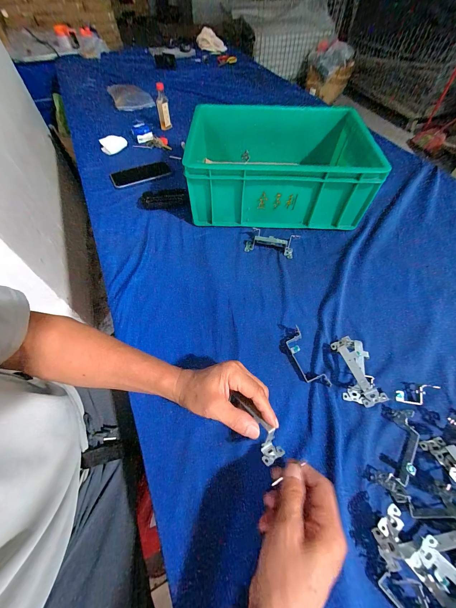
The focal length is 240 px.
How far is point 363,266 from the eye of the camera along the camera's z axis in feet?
1.650

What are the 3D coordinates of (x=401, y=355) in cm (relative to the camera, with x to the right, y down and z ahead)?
(28.8, 8.5, 39.5)

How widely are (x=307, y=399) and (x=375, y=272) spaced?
31.2 centimetres

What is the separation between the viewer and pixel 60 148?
1214mm

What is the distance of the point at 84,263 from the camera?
1.268 metres

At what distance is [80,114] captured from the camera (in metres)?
0.977

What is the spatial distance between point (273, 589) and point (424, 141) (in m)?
2.938

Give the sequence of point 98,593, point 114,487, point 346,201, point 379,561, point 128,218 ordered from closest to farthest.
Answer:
point 379,561, point 98,593, point 114,487, point 346,201, point 128,218

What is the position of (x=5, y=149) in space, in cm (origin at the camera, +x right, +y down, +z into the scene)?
(-82.6, -57.4, 88.5)

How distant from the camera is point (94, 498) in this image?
0.350 meters

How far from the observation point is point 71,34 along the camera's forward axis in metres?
1.162

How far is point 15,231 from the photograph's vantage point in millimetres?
838

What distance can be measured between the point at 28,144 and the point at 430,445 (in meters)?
1.574

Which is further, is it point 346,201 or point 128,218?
point 128,218

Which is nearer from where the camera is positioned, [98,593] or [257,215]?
[98,593]

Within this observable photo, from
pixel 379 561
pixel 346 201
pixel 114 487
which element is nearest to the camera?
pixel 379 561

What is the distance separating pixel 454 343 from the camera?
0.404 meters

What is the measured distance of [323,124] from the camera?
2.032 ft

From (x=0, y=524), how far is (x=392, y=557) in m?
0.386

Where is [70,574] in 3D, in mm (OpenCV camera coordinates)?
(-198, 339, 299)

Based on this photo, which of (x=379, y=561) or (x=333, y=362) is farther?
(x=333, y=362)

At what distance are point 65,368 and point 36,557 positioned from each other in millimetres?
188

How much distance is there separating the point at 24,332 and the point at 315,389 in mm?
397
